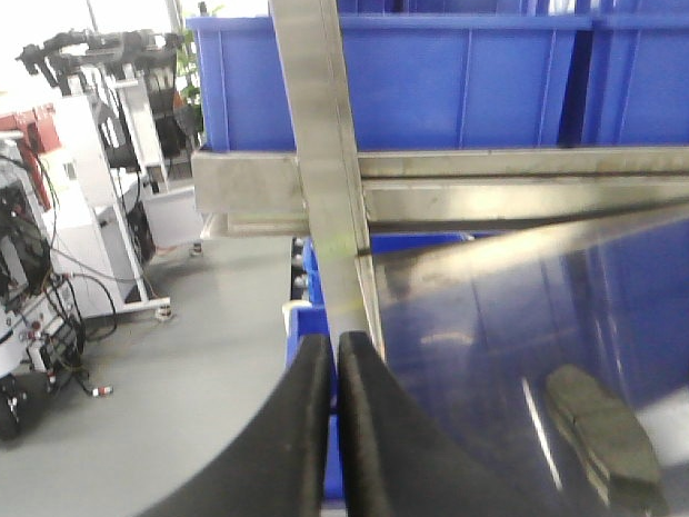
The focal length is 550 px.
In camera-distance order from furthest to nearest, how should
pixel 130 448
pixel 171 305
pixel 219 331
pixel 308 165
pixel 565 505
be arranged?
pixel 171 305, pixel 219 331, pixel 130 448, pixel 308 165, pixel 565 505

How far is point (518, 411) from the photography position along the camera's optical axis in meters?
0.346

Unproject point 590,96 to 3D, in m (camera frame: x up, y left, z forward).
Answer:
(0.205, -0.310, 0.691)

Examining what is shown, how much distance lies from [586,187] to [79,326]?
6.333 feet

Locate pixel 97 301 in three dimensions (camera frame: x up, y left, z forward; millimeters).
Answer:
(-176, 1010, 2238)

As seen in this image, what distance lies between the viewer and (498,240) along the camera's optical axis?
1.945 ft

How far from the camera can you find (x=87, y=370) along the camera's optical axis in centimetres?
201.1

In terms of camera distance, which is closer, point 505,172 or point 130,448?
point 505,172

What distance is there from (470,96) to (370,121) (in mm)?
124

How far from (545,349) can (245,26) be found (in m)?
0.458

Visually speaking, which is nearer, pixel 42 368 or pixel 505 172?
pixel 505 172

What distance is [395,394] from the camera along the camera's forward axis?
9.2 centimetres

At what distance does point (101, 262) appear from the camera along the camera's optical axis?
85.99 inches

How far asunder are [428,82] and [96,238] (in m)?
1.848

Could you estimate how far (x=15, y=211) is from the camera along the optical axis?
72.15 inches

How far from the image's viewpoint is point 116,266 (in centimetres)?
224.5

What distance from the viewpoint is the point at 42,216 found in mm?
2043

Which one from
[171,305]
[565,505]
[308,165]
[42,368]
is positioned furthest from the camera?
[171,305]

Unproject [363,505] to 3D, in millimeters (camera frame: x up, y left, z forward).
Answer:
(-34, -3, 77)

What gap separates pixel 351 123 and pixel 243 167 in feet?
0.460

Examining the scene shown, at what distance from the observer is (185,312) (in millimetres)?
2342

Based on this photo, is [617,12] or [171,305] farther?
[171,305]
